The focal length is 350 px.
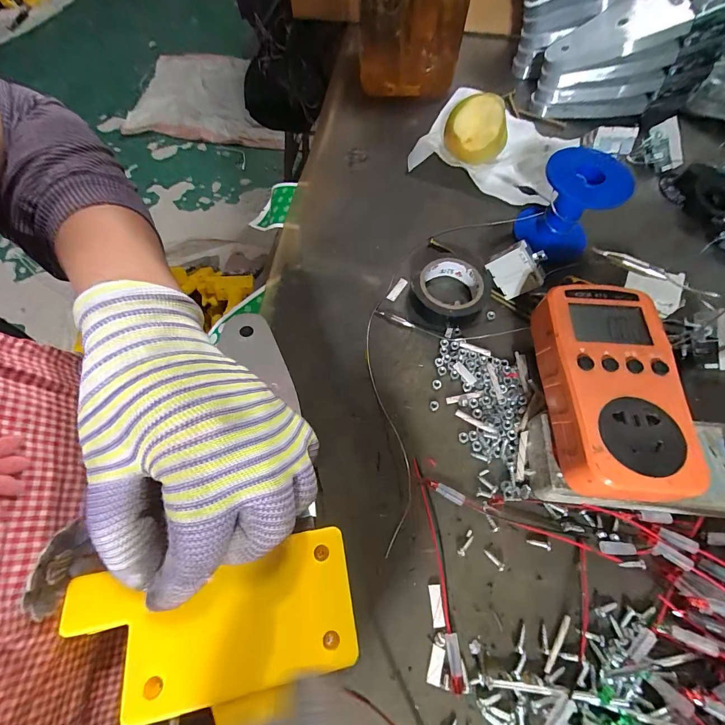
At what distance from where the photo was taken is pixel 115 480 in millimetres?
149

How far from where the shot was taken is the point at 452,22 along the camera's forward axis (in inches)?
14.75

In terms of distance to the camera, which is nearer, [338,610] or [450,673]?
[338,610]

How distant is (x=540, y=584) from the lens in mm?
214

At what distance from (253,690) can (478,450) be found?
0.177 m

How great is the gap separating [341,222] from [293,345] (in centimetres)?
12.8

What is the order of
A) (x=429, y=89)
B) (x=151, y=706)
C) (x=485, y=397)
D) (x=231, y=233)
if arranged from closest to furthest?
(x=151, y=706), (x=485, y=397), (x=429, y=89), (x=231, y=233)

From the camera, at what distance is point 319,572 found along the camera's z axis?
0.582 feet

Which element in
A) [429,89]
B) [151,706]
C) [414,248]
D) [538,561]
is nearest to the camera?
[151,706]

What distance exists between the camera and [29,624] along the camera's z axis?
0.145 meters

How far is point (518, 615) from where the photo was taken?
20.8 cm

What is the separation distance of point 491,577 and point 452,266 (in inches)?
9.01

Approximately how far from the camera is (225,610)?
16.4cm

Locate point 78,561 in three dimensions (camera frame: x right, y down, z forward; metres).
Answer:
(-0.133, 0.093, 0.165)

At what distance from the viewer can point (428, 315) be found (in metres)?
0.292

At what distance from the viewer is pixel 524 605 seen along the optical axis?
0.210 m

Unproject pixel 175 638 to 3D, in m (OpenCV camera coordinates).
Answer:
(-0.083, 0.123, 0.156)

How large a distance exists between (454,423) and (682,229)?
31.2 cm

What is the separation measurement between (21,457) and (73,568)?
0.056 meters

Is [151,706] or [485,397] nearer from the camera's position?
[151,706]

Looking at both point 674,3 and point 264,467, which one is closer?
point 264,467

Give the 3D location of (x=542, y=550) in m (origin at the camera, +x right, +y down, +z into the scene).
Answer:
(0.113, 0.118, 0.221)
